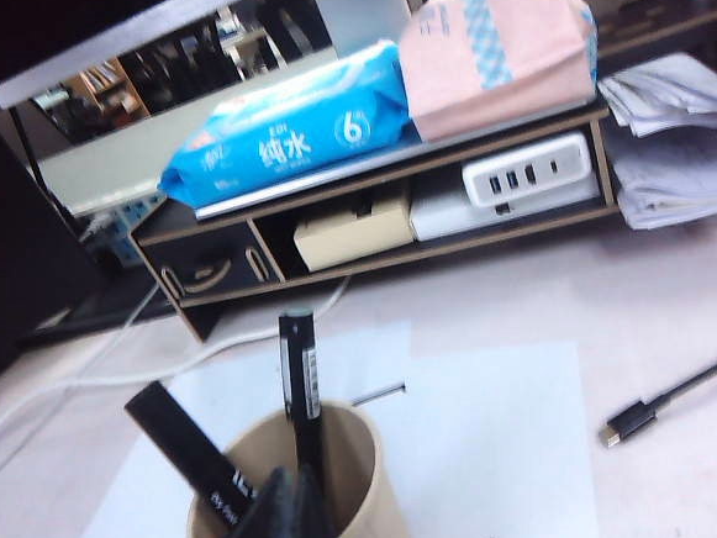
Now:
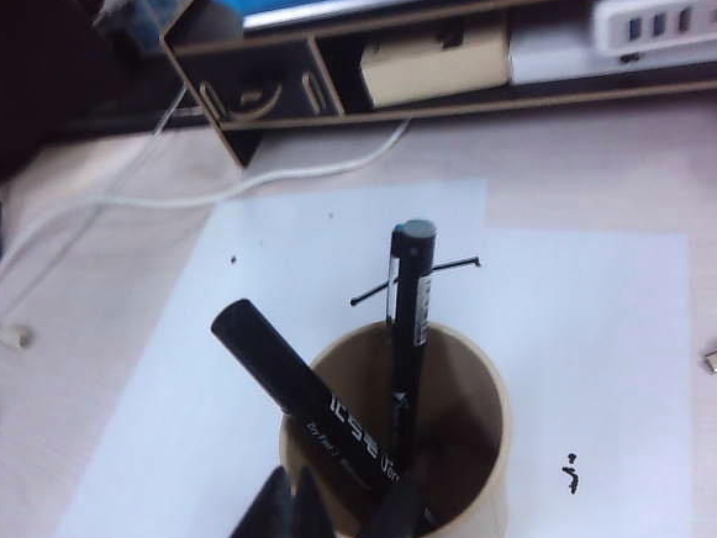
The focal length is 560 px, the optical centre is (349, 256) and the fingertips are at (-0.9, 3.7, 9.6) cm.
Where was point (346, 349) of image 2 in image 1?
[254, 439]
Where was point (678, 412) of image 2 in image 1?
[580, 487]
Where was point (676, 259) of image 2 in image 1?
[568, 361]
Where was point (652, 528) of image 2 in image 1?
out of view
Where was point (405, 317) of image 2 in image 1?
[297, 395]
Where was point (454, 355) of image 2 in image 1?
[350, 431]
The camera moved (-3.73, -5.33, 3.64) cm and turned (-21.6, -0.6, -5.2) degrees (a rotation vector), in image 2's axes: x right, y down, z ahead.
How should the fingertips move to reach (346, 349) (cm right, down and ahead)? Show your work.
Match in image 1: (254, 439)
Lens distortion: small
Without the rotation = (254, 439) rotated by (21.6, 0.6, 5.2) degrees = (258, 213)
Parallax in y = 213 - 349 = -136 px
Pixels from centre = 213 - 256 = -43 px
Depth = (focal length * move down - pixels from centre * move ahead) / parallax = (560 * (-5.33) - (-43) * 3.64) / (-136) = (-2984.8 - (-156.52)) / (-136) = -2828.28 / (-136) = 20.8 cm
Right of the camera = (x - centre x) * depth / focal length = (346 - 349) * 20.8 / 560 = -0.1 cm
Down from the camera = (y - centre y) * depth / focal length = (349 - 256) * 20.8 / 560 = 3.5 cm
From the fingertips = (right, down, depth) - fingertips = (-0.1, 3.5, 20.8) - (-0.9, 3.7, 9.6) = (0.8, -0.2, 11.2) cm
Would closing now pinch that exact spot? no
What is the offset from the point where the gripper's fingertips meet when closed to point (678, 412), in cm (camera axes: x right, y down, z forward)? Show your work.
Match in image 1: (580, 487)
Lens distortion: small
Without the rotation = (580, 487) rotated by (21.6, 0.6, 5.2) degrees = (557, 283)
Parallax in y = 283 - 412 = -129 px
Pixels from centre = 283 - 256 = 27 px
Depth = (focal length * move down - pixels from centre * move ahead) / parallax = (560 * (-5.33) - 27 * 3.64) / (-129) = (-2984.8 - 98.28) / (-129) = -3083.08 / (-129) = 23.9 cm
Right of the camera: about 13.9 cm
Down from the camera: about 6.6 cm
From the fingertips = (right, down, depth) - fingertips = (13.9, 6.6, 23.9) - (-0.9, 3.7, 9.6) = (14.8, 2.9, 14.3) cm
Would closing now pinch that exact spot? no
